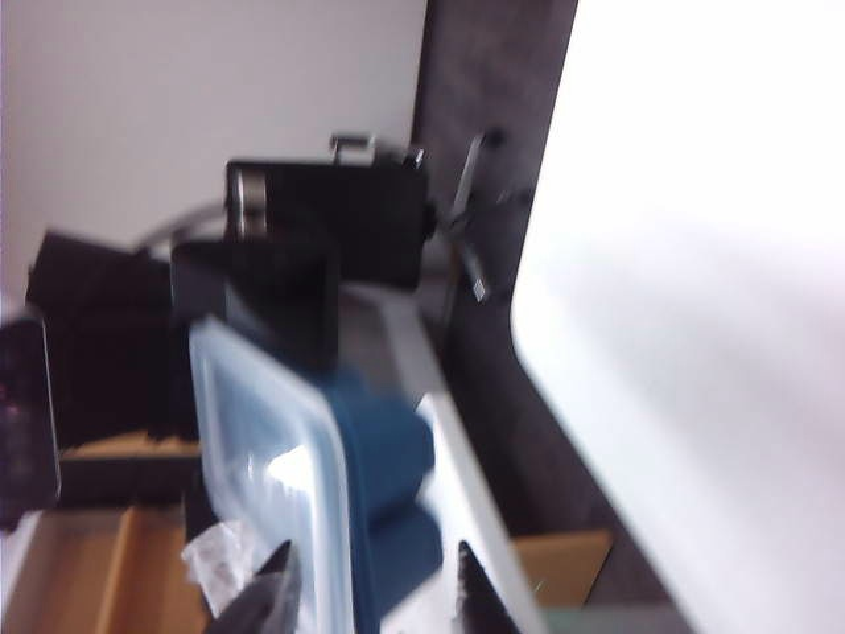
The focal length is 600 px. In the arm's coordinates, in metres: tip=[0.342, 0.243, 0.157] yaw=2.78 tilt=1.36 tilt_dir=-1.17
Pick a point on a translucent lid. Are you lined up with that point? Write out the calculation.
Translucent lid: pixel (292, 485)
Going straight down, the gripper lands: right of the image
Gap right in the image ≈ -0.056 m
Gap up in the image ≈ 0.008 m
Image right, in the arm's axes = (cos(yaw), sin(yaw)) = (cos(2.78), sin(2.78)) = (-0.935, 0.354)
Image up, in the arm's axes = (-sin(yaw), cos(yaw)) = (-0.354, -0.935)
Move = gap right · image right + gap up · image up = -0.056 · (-0.935, 0.354) + 0.008 · (-0.354, -0.935) = (0.050, -0.027) m
Target = tip + move = (0.342, 0.243) + (0.050, -0.027) = (0.392, 0.216) m
Length of the move = √(0.050² + (-0.027)²) = 0.057 m
Lined up (within 0.02 m)? 0.057 ≥ 0.02, so no
